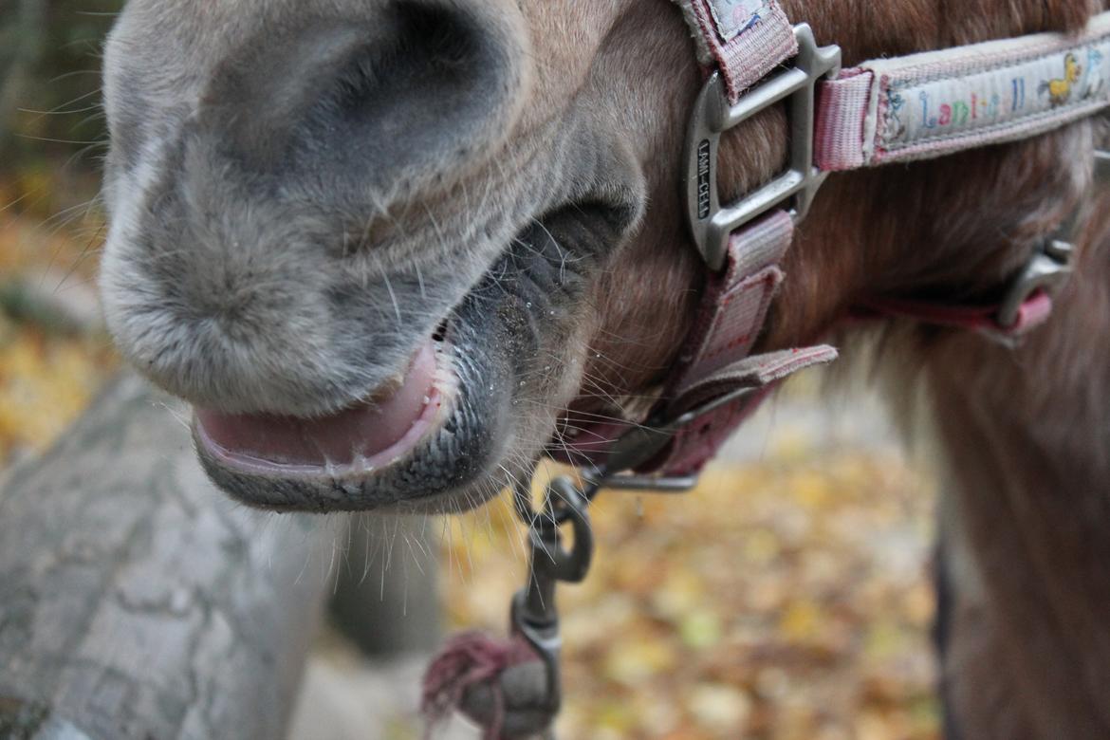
Tell me if the pink webbing strap seen at x=717, y=355 would slide into a 50 mm opening without touching the sides. True or false? true
Quick check: how far is the pink webbing strap seen at x=717, y=355 from the metal buckle seen at x=730, y=117, in millimeters? No need to be exact. Number only. 77
Compute the real length of the metal buckle seen at x=730, y=117. Give it in millimeters. No need to be exact. Number only. 60
How wide does the hand have to open to take the metal buckle seen at x=730, y=117, in millimeters? No need to be exact. Number only. 36
Estimate depth: the metal buckle seen at x=730, y=117. Give it in millimeters. No need to be exact. Number only. 427
In this picture, how far from the camera is the pink webbing strap seen at x=717, y=355, in millimeters? No need to be exact. Number only. 478
